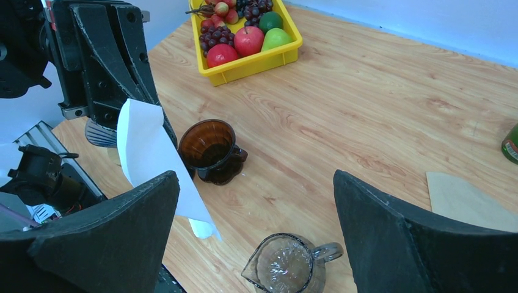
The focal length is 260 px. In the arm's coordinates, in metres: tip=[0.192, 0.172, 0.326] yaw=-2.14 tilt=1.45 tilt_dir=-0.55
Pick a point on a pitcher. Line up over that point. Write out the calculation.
Pitcher: at (284, 268)
Going straight down, the gripper lands at: (284, 252)
Gap right in the picture ~ 0.000 m
Gap up in the picture ~ -0.019 m
Picture right, in the arm's axes = (cos(yaw), sin(yaw)) = (cos(-2.14), sin(-2.14)) = (-0.539, -0.842)
Picture up, in the arm's axes = (-sin(yaw), cos(yaw)) = (0.842, -0.539)
Move = gap right * picture right + gap up * picture up = 0.000 * (-0.539, -0.842) + (-0.019) * (0.842, -0.539) = (-0.016, 0.010) m
New position = tip + move = (0.192, 0.172) + (-0.016, 0.010) = (0.176, 0.182) m
Length of the move = sqrt((-0.016)**2 + 0.010**2) = 0.019 m
Lined up to begin with (within 0.02 m)? 0.019 < 0.02, so yes
